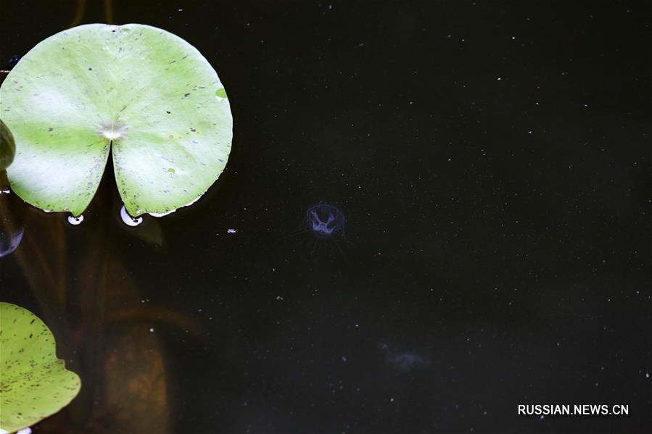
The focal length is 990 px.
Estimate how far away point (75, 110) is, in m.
0.428
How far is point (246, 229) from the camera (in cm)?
45.1
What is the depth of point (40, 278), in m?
0.438
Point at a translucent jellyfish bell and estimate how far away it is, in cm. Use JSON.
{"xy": [325, 220], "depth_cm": 45.5}
